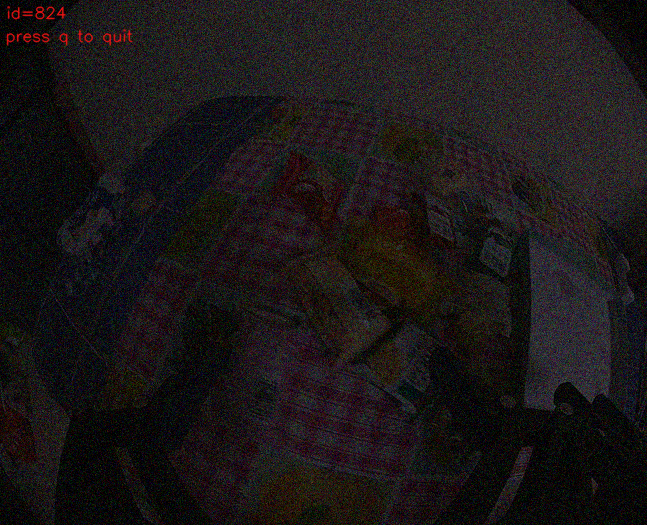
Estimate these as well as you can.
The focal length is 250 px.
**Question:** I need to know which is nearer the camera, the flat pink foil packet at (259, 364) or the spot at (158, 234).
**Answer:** flat pink foil packet at (259, 364)

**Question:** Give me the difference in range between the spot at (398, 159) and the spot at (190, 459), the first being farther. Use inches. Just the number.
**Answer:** 6.6

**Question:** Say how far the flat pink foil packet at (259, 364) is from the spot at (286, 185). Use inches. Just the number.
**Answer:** 6.7

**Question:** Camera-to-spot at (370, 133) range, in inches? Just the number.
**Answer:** 13.6

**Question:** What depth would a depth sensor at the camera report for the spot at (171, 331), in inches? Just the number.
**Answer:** 8.3

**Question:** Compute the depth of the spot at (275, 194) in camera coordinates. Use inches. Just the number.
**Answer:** 9.1

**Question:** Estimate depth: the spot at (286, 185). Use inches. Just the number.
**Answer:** 9.4

